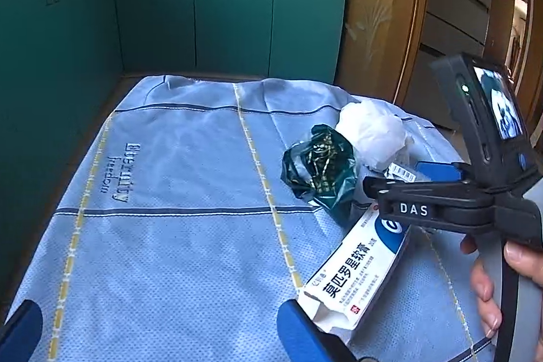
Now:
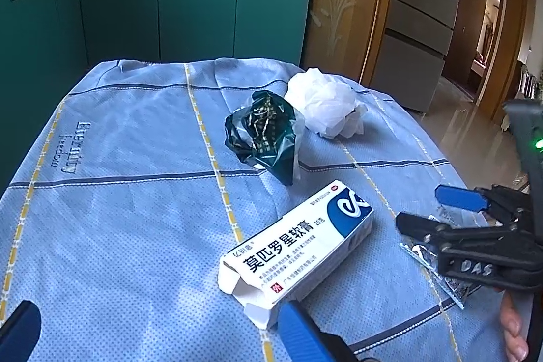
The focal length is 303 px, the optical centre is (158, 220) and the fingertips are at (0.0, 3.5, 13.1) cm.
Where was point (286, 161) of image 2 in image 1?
[345, 204]
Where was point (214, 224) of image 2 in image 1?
[271, 266]
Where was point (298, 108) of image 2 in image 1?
[355, 145]
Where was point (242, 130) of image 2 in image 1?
[300, 166]
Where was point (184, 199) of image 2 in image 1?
[241, 237]
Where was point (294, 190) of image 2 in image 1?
[346, 229]
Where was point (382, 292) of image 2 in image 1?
[422, 338]
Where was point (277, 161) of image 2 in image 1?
[336, 204]
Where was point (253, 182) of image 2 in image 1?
[308, 220]
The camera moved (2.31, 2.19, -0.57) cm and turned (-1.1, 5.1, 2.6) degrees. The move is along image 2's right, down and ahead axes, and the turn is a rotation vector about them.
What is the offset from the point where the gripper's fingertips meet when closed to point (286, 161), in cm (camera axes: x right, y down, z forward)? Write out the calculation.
In image 1: (345, 204)
Lens distortion: large, but it mostly cancels out here
Without the rotation = (345, 204) rotated by (1.1, -5.1, -2.6) degrees = (309, 192)
Shift in y = 192 − 161 = 31 px
Pixels from centre = 192 − 220 = -28 px
Depth = (focal length × move down − pixels from centre × move ahead) / shift = (303 × 2.19 − (-28) × (-0.57)) / 31 = (663.57 − 15.96) / 31 = 647.61 / 31 = 20.9 cm
Right of the camera ≈ 9.6 cm
Down from the camera ≈ -4.4 cm
From the fingertips = (right, down, depth) − fingertips = (9.6, -4.4, 20.9) − (0.0, 3.5, 13.1) = (9.6, -7.9, 7.8) cm
Between the fingers? no
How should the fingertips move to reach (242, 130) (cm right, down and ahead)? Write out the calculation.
In image 1: (300, 166)
Lens distortion: large, but it mostly cancels out here
Without the rotation = (300, 166) rotated by (1.1, -5.1, -2.6) degrees = (266, 156)
Shift in y = 156 − 130 = 26 px
Pixels from centre = 156 − 220 = -64 px
Depth = (focal length × move down − pixels from centre × move ahead) / shift = (303 × 2.19 − (-64) × (-0.57)) / 26 = (663.57 − 36.48) / 26 = 627.09 / 26 = 24.1 cm
Right of the camera ≈ 7.2 cm
Down from the camera ≈ -7.6 cm
From the fingertips = (right, down, depth) − fingertips = (7.2, -7.6, 24.1) − (0.0, 3.5, 13.1) = (7.2, -11.1, 11.0) cm
Between the fingers? no
